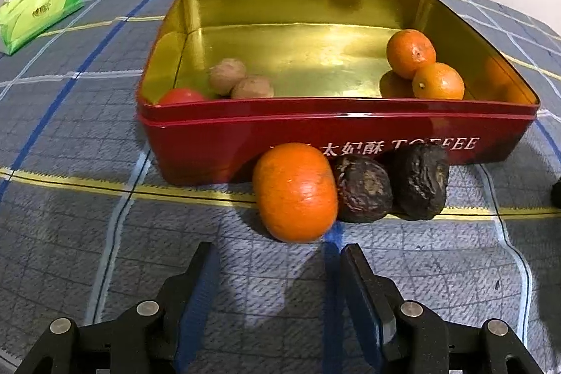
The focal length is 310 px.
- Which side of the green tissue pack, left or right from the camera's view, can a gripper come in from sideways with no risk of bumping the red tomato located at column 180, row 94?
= left
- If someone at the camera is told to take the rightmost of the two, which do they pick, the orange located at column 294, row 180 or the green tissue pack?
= the orange
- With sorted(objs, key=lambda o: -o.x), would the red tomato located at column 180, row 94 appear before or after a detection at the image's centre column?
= after
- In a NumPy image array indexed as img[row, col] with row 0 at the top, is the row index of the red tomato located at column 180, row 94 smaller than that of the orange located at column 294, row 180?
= yes
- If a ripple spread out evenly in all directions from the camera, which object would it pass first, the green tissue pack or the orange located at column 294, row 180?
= the orange
